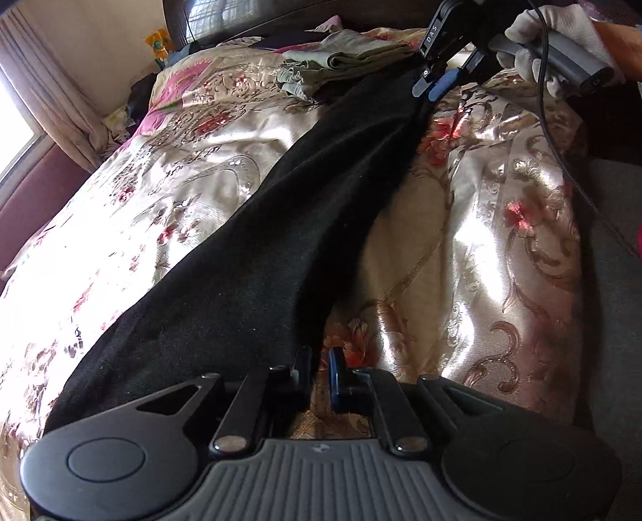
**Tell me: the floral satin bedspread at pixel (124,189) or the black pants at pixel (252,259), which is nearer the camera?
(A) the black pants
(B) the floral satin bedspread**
A

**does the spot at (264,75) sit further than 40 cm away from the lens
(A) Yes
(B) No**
A

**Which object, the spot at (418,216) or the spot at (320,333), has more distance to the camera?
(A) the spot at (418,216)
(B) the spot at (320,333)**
A

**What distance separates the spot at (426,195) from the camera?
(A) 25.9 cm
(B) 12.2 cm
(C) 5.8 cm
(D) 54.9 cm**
A

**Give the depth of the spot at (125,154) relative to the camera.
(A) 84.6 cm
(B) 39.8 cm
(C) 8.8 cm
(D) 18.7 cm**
A

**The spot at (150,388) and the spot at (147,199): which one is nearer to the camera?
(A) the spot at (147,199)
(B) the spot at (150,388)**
B

